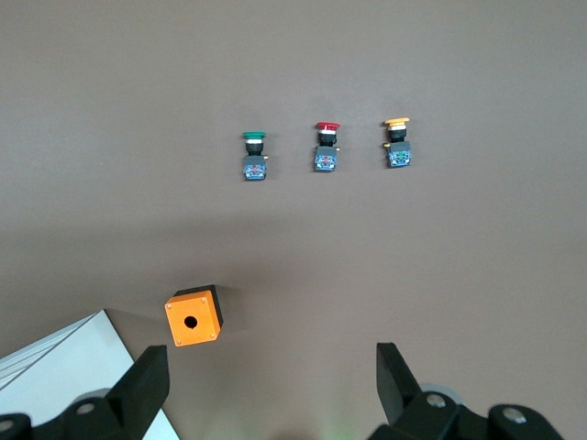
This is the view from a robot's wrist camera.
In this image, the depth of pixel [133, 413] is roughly 0.119m.
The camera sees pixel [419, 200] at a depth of 0.615m.
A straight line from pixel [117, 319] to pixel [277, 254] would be 0.320m long.
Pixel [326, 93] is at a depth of 0.586m.
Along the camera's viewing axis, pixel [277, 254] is 0.631m out.
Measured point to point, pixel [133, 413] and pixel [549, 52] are 0.738m apart.
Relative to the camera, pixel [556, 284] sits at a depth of 0.640m.
